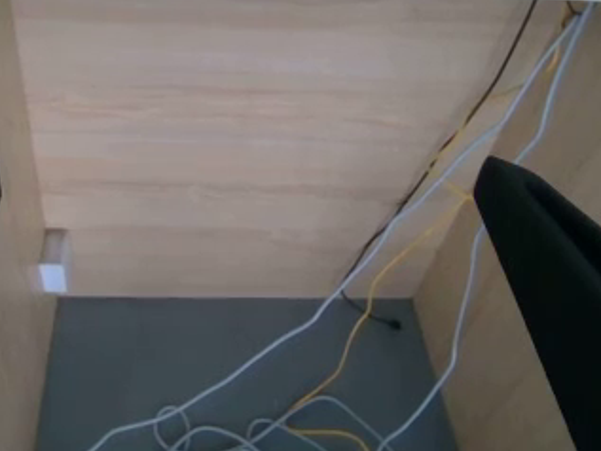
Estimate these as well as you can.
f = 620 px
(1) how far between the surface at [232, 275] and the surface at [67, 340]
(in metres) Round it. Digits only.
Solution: 0.33
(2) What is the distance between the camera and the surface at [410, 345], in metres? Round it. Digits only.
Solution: 1.31
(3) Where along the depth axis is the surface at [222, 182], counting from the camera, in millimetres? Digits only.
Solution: 1046
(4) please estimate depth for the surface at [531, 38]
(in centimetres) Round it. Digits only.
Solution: 92
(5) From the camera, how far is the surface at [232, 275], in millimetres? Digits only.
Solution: 1237
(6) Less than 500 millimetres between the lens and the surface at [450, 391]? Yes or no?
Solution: No
